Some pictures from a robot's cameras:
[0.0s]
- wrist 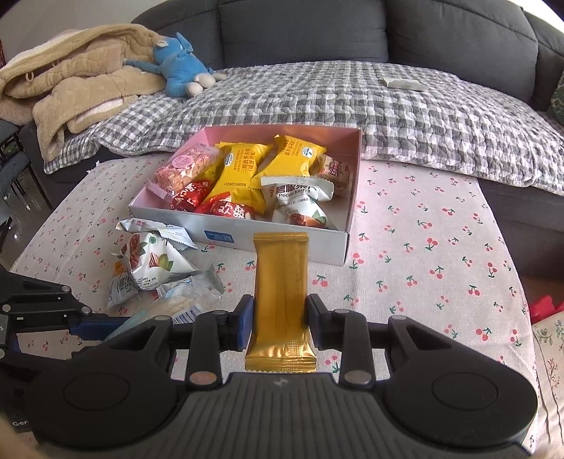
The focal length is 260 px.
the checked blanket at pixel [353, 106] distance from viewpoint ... 35.7 centimetres
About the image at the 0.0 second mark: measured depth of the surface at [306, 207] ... 23.3 centimetres
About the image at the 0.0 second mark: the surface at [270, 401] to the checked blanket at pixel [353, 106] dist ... 40.8 centimetres
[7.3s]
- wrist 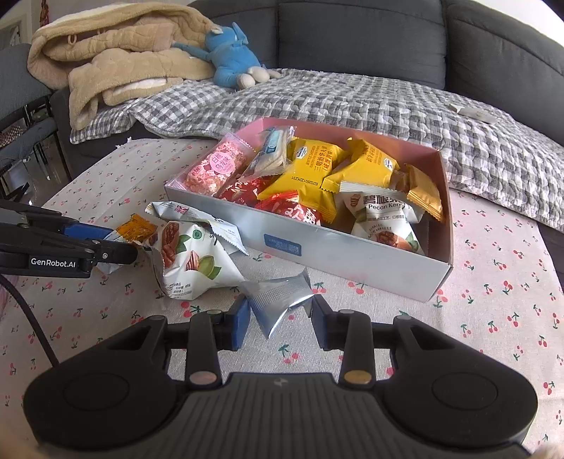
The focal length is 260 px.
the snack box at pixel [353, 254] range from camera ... 17.9 centimetres
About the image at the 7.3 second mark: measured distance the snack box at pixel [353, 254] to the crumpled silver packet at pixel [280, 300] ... 7.3 centimetres
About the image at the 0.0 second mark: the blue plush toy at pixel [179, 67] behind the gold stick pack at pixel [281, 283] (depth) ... 48.9 centimetres
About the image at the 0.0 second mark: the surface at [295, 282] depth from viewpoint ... 13.6 centimetres
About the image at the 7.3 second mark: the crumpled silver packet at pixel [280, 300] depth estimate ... 13.1 centimetres
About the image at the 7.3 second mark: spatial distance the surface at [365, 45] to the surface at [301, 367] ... 84.5 centimetres
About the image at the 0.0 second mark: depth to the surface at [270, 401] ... 4.6 centimetres
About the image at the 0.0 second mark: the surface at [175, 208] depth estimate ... 28.7 centimetres
